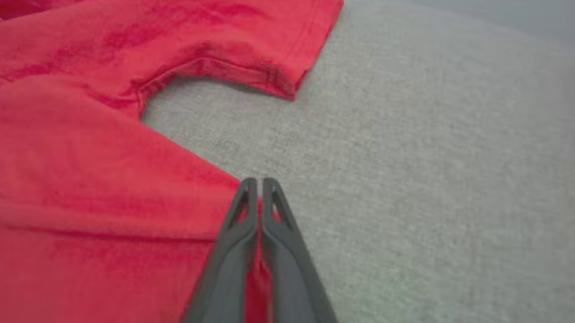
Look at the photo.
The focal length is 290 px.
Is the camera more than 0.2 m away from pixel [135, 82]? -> No.
